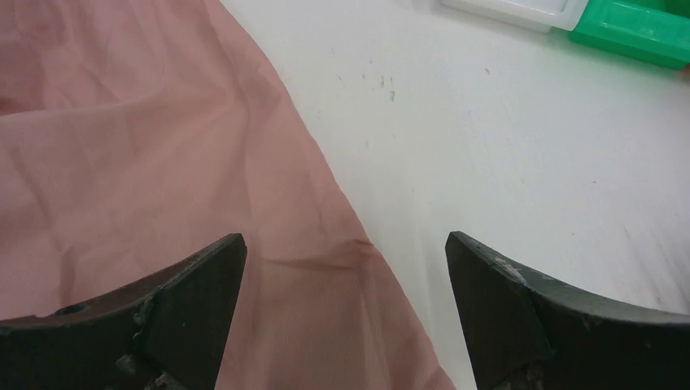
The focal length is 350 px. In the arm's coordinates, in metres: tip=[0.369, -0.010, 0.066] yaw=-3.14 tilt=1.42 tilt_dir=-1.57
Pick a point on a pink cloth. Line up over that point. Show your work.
Pink cloth: pixel (161, 158)
Spot straight below the gripper: (342, 269)
Error right in the image ≈ -0.110 m
Error up in the image ≈ 0.067 m
Image right, in the arm's axes = (cos(yaw), sin(yaw)) = (cos(-3.14), sin(-3.14)) = (-1.000, -0.002)
Image up, in the arm's axes = (-sin(yaw), cos(yaw)) = (0.002, -1.000)
Move = error right × image right + error up × image up = -0.110 × (-1.000, -0.002) + 0.067 × (0.002, -1.000) = (0.110, -0.067) m
Goal = tip + move = (0.369, -0.010) + (0.110, -0.067) = (0.479, -0.077) m
Length of the move = √(0.110² + (-0.067)²) = 0.129 m
Already lined up (within 0.02 m)? 0.129 ≥ 0.02, so no
